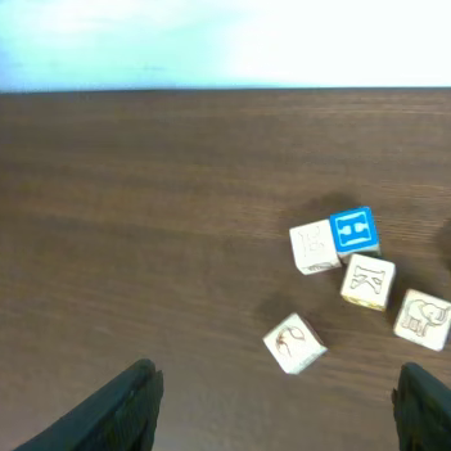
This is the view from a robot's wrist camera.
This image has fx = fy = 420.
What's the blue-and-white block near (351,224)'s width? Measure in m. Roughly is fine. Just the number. 0.03
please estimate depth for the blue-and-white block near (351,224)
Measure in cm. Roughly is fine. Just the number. 30
